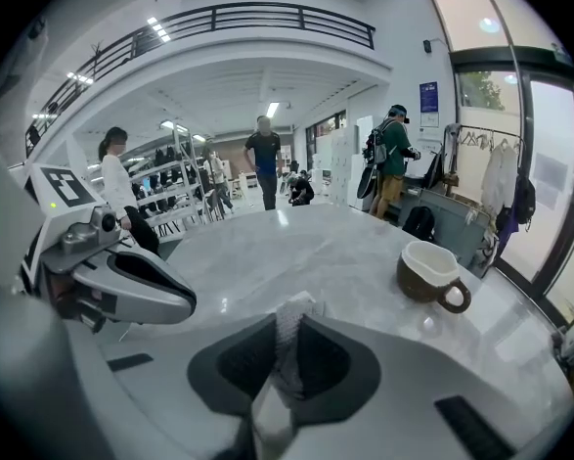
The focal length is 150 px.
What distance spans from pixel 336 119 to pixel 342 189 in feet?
7.543

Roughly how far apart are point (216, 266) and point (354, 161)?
9.896 feet

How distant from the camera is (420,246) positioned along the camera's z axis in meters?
0.199

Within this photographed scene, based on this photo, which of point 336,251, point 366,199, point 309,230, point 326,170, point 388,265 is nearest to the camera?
point 388,265

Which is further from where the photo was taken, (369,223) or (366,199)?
(366,199)

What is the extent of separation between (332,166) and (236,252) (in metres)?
3.599

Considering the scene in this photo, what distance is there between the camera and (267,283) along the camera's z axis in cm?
24.9

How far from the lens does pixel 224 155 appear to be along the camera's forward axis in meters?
5.490

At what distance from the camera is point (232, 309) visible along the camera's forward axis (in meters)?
0.201

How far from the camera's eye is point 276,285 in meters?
0.244

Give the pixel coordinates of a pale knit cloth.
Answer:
(287, 331)

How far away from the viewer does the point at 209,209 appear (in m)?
2.773

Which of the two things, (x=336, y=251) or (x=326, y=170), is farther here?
(x=326, y=170)

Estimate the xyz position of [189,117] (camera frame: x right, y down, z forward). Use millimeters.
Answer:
(-2594, -3053, 3070)

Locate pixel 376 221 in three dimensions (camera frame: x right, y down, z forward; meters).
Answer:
(0.293, -0.031, 0.441)

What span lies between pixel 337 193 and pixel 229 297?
11.610 feet

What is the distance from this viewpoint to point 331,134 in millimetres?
3065

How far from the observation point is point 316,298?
213 millimetres
